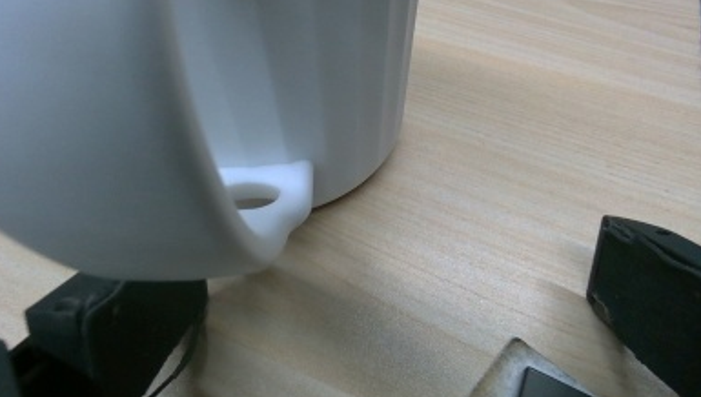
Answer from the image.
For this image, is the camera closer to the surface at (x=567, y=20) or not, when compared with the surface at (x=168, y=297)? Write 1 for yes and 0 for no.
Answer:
0
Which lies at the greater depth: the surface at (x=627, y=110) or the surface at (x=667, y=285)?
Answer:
The surface at (x=627, y=110).
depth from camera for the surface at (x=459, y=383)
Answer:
3.4 in.
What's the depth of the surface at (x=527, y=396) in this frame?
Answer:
3.3 in.
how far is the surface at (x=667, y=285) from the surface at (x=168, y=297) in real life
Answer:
3.4 in.
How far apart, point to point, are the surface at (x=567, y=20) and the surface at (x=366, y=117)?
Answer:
5.6 in.
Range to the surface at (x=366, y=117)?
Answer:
3.8 in.
